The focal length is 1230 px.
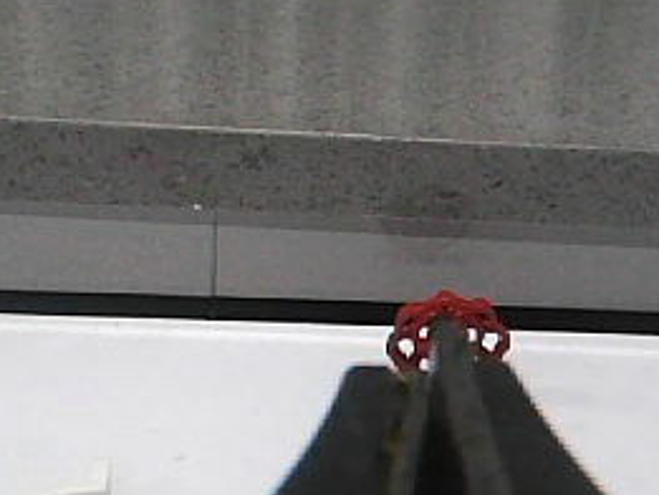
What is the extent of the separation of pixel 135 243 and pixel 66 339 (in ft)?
0.174

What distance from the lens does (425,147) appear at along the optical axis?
55.9 cm

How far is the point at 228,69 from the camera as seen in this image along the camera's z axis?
65.2 cm

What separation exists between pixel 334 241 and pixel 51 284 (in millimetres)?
136

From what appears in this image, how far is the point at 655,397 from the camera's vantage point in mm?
544

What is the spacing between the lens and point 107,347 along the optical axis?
1.879ft

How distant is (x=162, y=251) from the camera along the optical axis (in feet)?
1.946

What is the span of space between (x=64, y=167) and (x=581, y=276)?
248 millimetres

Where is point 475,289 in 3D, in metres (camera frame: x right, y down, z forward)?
(0.071, 0.020, 0.600)

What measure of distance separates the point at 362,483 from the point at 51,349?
48.8cm

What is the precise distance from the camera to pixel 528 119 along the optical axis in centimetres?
59.1

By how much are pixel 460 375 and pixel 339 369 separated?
43.8 cm

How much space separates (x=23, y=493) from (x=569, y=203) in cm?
26.6

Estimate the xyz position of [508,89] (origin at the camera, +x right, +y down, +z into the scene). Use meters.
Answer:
(0.094, -0.083, 0.641)

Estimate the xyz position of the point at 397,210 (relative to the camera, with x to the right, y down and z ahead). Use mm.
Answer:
(32, -17, 575)

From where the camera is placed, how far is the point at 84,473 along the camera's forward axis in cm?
48.6

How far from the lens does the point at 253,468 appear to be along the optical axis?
19.32 inches

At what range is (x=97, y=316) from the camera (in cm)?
59.8
